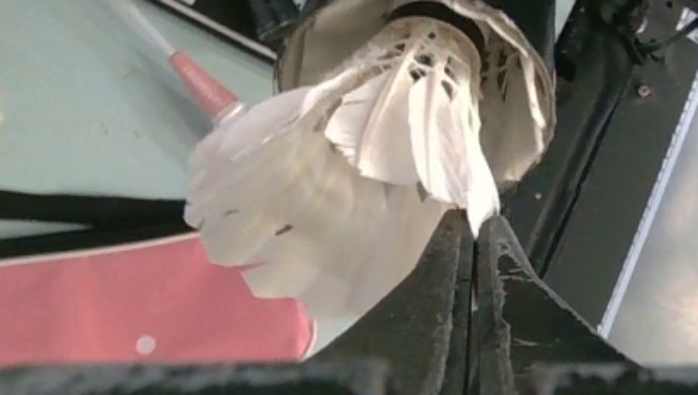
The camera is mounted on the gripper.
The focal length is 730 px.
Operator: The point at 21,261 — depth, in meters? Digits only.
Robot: 0.45
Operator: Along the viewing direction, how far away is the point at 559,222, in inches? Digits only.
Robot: 21
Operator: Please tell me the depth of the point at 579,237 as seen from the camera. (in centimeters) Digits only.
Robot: 54
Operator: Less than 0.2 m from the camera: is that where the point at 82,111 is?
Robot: no
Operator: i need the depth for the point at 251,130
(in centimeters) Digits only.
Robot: 14
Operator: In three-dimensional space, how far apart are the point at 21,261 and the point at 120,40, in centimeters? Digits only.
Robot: 14
